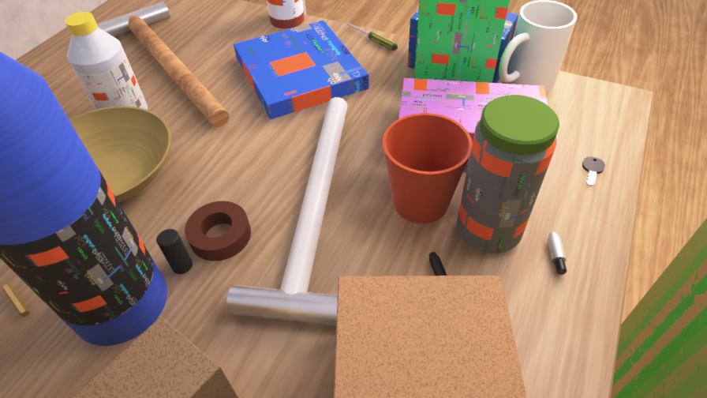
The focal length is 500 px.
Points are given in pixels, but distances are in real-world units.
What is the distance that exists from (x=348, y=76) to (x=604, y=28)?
1.876 m

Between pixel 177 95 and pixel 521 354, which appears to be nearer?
pixel 521 354

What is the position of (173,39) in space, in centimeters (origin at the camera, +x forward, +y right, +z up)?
(77.8, -28.1, 24.9)

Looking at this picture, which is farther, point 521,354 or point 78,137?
point 521,354

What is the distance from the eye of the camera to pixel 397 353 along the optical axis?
1.088ft

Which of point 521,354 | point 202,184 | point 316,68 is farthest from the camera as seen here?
point 316,68

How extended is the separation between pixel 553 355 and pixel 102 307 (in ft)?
1.242

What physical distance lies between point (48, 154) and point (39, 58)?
0.562 metres

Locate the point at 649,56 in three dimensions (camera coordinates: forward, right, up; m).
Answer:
(1.963, 1.161, 0.560)

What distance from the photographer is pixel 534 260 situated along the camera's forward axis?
1.612 feet

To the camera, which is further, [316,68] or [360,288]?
[316,68]

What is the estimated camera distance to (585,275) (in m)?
0.479

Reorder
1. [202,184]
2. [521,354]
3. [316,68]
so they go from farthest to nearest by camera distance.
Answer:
[316,68]
[202,184]
[521,354]

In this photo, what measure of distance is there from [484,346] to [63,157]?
0.986ft

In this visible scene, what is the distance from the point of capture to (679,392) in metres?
0.658

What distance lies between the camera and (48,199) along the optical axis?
12.56 inches

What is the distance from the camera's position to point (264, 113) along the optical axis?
2.142 feet

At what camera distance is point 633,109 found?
0.634 metres

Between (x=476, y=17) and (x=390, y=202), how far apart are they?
0.224 m

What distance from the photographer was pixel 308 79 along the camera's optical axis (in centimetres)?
65.7

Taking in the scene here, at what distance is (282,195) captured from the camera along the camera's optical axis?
21.97 inches

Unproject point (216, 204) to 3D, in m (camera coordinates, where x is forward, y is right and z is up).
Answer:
(0.527, -0.144, -0.006)

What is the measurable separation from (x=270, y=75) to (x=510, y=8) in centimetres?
189.8
